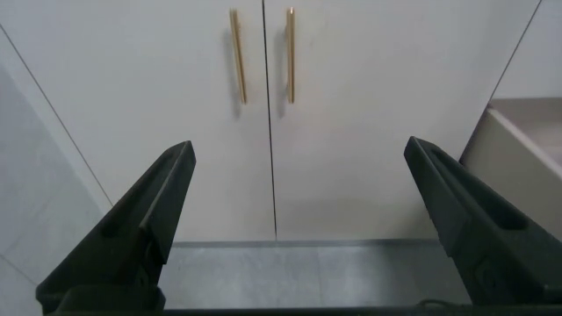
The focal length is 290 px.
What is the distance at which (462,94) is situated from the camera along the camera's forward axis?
51.9 cm

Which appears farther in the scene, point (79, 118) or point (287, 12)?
point (79, 118)

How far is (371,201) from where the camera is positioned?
0.726 meters

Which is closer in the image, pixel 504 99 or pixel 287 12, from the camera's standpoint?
pixel 287 12

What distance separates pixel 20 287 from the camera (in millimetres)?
491

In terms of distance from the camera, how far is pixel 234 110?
532mm

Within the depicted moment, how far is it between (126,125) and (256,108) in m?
0.256

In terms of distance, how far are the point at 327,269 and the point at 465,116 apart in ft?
1.936

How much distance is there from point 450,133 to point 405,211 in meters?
0.261

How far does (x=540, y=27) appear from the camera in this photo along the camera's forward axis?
0.442 meters

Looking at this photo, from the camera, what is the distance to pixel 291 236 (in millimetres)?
831

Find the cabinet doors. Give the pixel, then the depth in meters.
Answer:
(263, 105), 0.527 meters

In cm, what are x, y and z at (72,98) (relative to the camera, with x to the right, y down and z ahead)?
(-37.4, -11.2, 50.5)

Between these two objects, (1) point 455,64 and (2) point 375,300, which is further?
(2) point 375,300

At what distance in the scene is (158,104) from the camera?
52.0 cm

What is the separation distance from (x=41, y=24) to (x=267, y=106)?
1.201 feet

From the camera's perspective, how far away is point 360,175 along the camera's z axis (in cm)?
65.9

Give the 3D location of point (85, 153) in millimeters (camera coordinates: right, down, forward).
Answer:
(-408, -16, 589)
